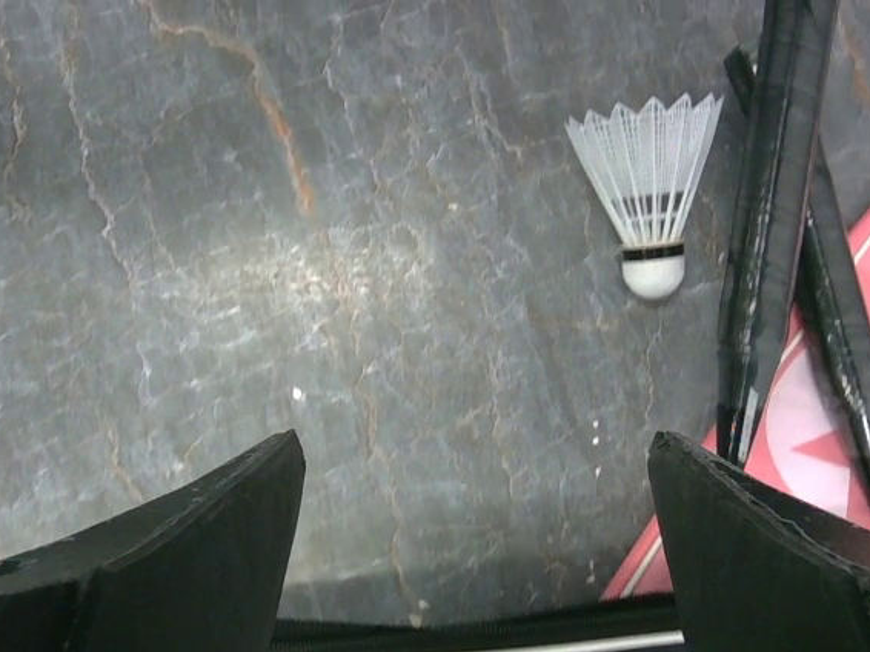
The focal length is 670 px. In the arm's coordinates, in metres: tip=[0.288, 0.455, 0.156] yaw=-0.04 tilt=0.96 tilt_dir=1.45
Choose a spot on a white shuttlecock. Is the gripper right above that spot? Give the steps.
White shuttlecock: pixel (641, 149)
Spot straight below the gripper: (443, 432)
Offset right in the image ≈ 0.074 m
Offset up in the image ≈ 0.110 m
Image right, in the arm's axes = (cos(yaw), sin(yaw)) = (cos(-0.04), sin(-0.04)) = (0.999, -0.040)
Image up, in the arm's axes = (-sin(yaw), cos(yaw)) = (0.040, 0.999)
Move = offset right · image right + offset up · image up = 0.074 · (0.999, -0.040) + 0.110 · (0.040, 0.999) = (0.078, 0.107) m
Goal = tip + move = (0.288, 0.455) + (0.078, 0.107) = (0.366, 0.562) m
Distance to move = √(0.078² + 0.107²) = 0.132 m
Lined up (within 0.02 m)? 0.132 ≥ 0.02, so no
